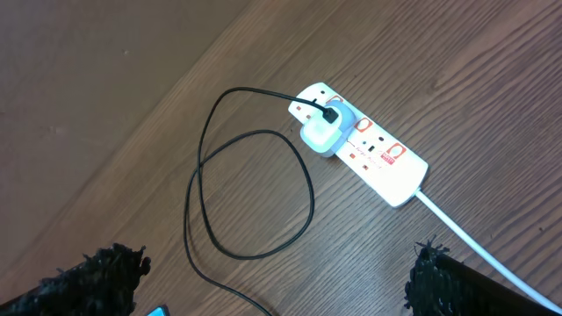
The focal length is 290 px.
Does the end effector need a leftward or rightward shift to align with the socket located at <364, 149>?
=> That's right.
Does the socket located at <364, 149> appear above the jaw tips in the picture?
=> Yes.
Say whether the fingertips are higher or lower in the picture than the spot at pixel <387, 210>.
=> In the picture, the fingertips appear lower than the spot at pixel <387, 210>.
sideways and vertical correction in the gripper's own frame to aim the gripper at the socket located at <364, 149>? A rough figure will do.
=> You'd move 11 cm to the right and 7 cm down.
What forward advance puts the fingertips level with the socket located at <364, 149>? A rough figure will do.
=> Looks like 26 cm.
